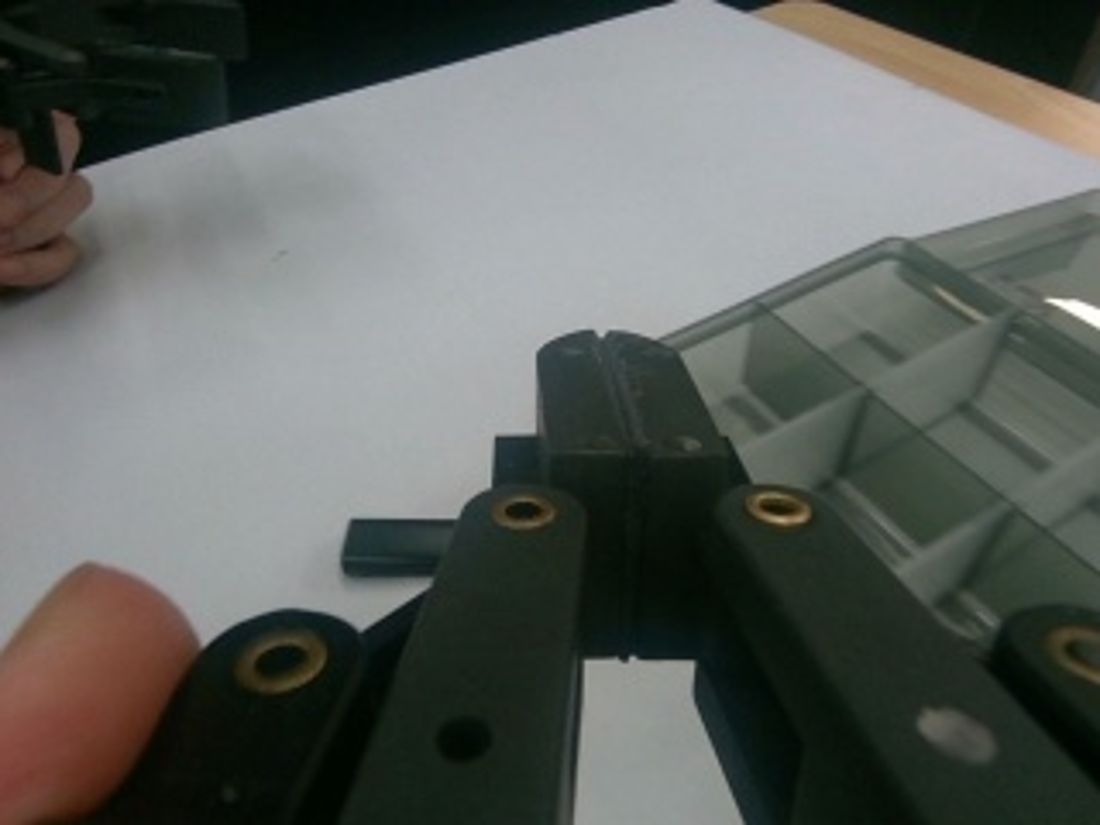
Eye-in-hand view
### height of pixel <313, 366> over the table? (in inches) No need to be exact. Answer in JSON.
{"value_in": 0}

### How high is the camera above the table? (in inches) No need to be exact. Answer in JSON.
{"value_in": 8}

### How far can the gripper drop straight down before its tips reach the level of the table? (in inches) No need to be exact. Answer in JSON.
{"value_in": 4}

